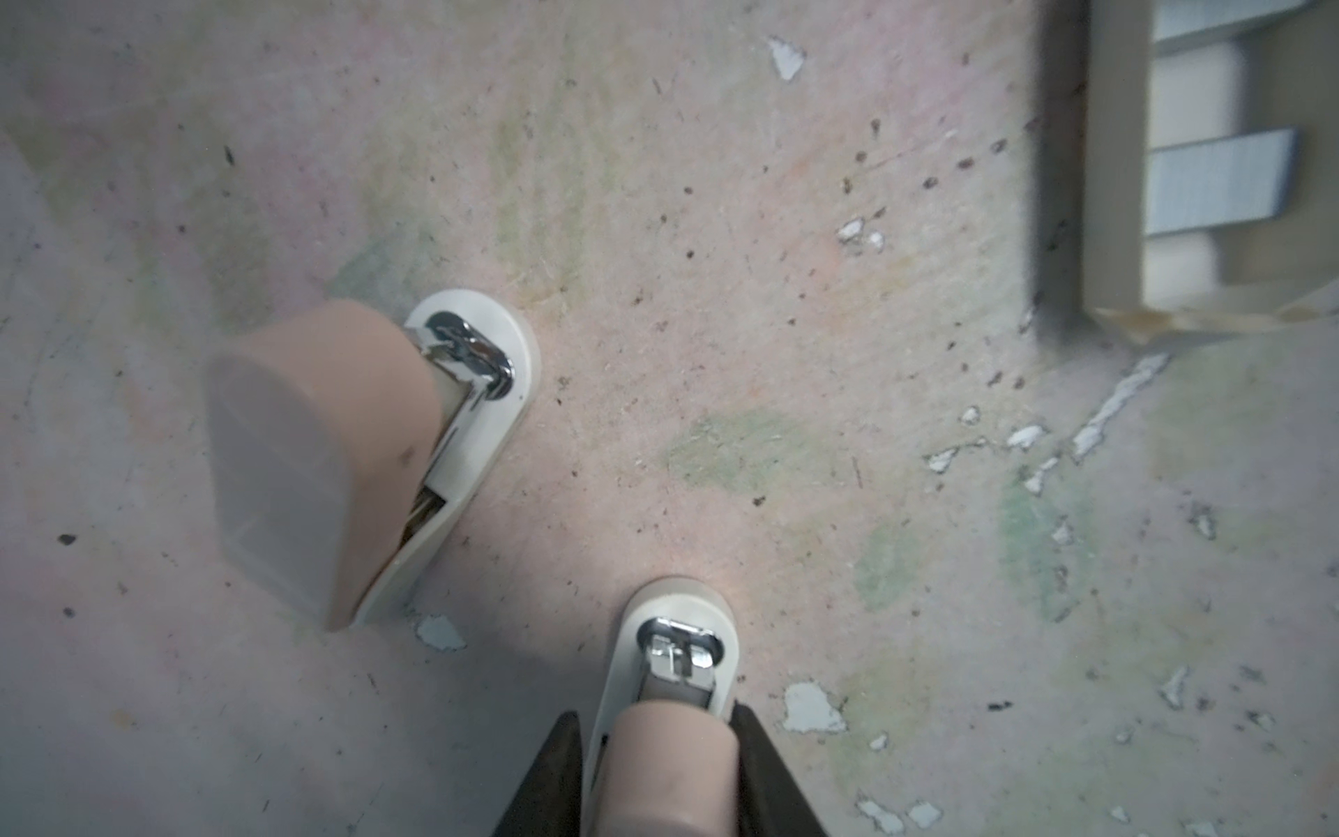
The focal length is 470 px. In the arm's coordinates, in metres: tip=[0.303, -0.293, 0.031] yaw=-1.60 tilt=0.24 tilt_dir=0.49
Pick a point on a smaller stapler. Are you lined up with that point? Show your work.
Smaller stapler: at (681, 646)
Going straight down, the gripper lands at: (653, 683)
Gap right in the image ≈ 0.007 m
Gap up in the image ≈ 0.009 m
Image right, in the arm's axes = (cos(yaw), sin(yaw)) = (cos(-1.60), sin(-1.60)) = (-0.029, -1.000)
Image up, in the arm's axes = (-sin(yaw), cos(yaw)) = (1.000, -0.029)
Move = gap right × image right + gap up × image up = 0.007 × (-0.029, -1.000) + 0.009 × (1.000, -0.029) = (0.009, -0.007) m
Target = tip + move = (0.303, -0.293) + (0.009, -0.007) = (0.312, -0.300) m
Length of the move = √(0.009² + (-0.007)²) = 0.011 m
Lined up (within 0.02 m)? 0.011 < 0.02, so yes
